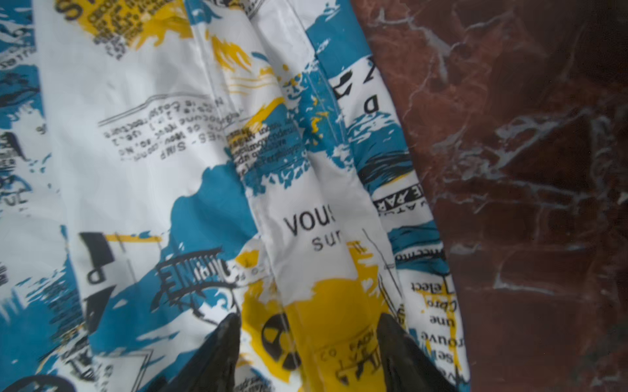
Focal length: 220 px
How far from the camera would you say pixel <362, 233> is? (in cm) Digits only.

12.4

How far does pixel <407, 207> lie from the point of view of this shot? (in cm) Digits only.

12.4

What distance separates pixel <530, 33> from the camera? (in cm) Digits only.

11.6

